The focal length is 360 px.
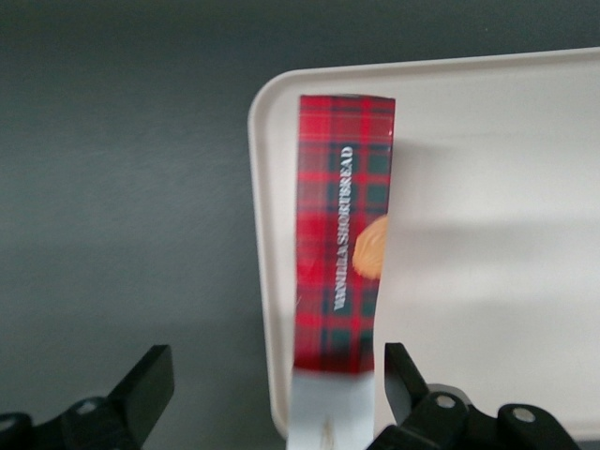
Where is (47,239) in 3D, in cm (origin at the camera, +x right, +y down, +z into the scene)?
(-18.8, 0.7, 26.6)

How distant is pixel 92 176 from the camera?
261 millimetres

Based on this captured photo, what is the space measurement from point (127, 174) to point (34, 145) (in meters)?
0.07

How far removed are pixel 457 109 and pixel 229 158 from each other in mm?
163

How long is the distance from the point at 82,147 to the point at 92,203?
41mm

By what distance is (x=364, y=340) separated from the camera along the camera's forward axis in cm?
15.8

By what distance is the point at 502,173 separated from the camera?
25.3cm

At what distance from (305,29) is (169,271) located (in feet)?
0.65

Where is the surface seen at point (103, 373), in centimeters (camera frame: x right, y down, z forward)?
(-15.2, 11.0, 27.5)

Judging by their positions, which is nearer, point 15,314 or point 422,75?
point 422,75

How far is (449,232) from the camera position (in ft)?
0.84

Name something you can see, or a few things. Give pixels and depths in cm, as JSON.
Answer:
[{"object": "red cookie box", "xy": [341, 234], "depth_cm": 15.4}, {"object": "cream tray", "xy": [487, 187], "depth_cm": 25.4}]

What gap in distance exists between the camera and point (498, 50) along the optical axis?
248 mm

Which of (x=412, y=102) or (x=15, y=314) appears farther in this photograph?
(x=15, y=314)

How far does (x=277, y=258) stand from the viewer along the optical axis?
0.861 ft

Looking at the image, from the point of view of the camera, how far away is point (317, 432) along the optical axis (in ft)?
0.52

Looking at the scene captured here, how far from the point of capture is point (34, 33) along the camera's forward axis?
253mm
